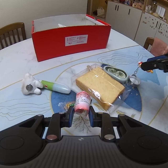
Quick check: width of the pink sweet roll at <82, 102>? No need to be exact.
Probably around 1 inch.
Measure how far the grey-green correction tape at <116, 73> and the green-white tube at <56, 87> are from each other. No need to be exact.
I'd say 7 inches.
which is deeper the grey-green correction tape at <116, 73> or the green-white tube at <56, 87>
Farther: the grey-green correction tape
